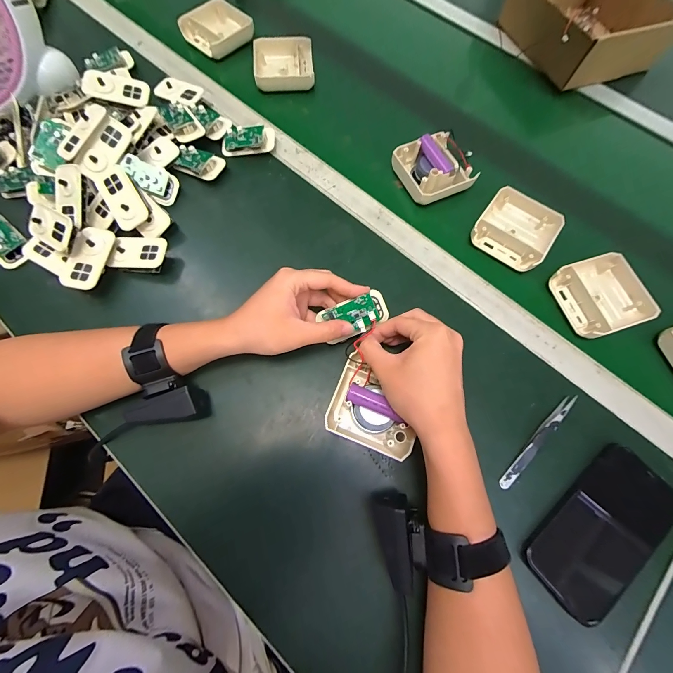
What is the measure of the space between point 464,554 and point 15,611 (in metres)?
0.311

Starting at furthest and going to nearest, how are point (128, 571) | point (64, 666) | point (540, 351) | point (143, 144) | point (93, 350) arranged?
point (143, 144) → point (540, 351) → point (93, 350) → point (128, 571) → point (64, 666)

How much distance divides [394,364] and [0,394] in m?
0.361

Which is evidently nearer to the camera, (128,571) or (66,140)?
(128,571)

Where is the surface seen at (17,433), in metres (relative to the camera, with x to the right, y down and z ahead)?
(-0.570, 0.174, 0.557)

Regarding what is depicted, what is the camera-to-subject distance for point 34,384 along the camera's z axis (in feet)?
0.963

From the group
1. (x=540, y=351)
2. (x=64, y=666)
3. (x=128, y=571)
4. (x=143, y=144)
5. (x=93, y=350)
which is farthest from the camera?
(x=143, y=144)

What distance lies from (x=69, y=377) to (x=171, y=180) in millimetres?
276

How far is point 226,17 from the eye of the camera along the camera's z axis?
0.531 meters

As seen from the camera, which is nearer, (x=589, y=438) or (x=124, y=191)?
(x=589, y=438)

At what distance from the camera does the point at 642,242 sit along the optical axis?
40.1 cm

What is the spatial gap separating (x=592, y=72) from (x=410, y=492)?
0.679 meters

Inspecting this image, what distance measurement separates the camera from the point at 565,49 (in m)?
0.465

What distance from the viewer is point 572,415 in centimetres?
33.3

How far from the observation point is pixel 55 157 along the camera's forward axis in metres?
0.381

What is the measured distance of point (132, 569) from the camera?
271 mm

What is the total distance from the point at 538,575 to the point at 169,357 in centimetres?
41.0

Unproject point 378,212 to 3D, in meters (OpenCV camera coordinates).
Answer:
(0.057, -0.168, 0.422)

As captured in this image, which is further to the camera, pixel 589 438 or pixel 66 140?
pixel 66 140

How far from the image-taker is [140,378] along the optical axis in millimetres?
299

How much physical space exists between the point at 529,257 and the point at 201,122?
1.569ft

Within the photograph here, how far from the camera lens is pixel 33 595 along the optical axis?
0.215 m

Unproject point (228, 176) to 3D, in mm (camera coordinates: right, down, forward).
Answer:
(-151, -224, 437)
